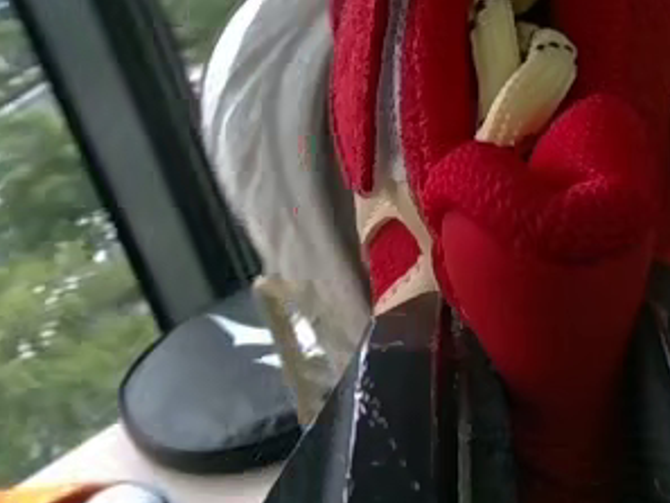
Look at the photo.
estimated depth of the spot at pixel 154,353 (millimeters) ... 668
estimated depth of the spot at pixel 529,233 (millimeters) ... 67
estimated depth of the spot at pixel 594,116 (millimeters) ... 75
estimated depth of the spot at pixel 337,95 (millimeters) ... 110
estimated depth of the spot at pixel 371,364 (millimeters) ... 69
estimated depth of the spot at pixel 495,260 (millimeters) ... 69
